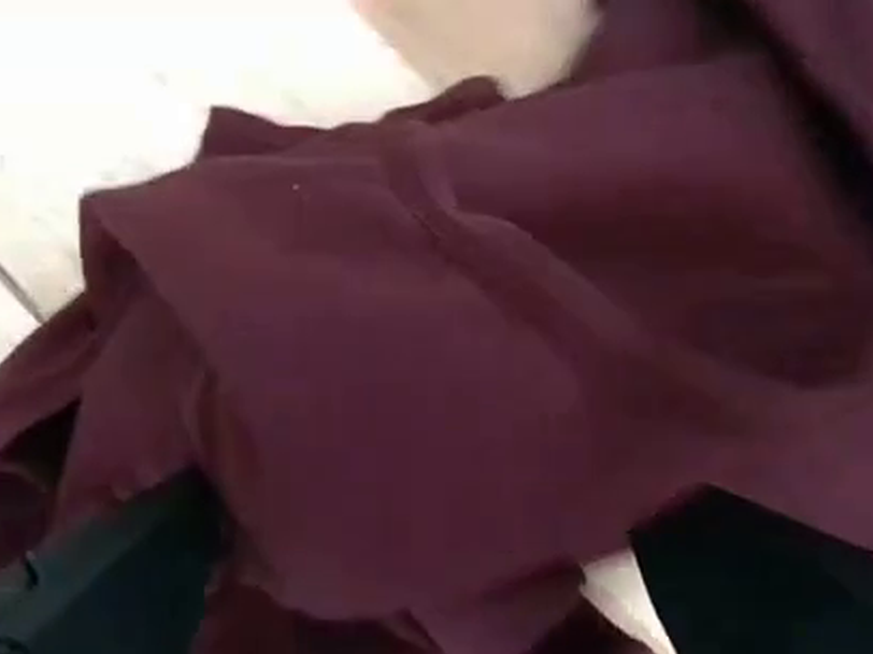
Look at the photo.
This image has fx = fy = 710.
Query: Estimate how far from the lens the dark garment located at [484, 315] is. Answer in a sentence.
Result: The depth is 10.0 centimeters.
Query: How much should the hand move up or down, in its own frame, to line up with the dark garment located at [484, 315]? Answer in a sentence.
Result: Moving 3.0 centimeters up aligns it.
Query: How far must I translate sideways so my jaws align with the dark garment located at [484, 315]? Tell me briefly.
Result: From here, 0.5 centimeters right.
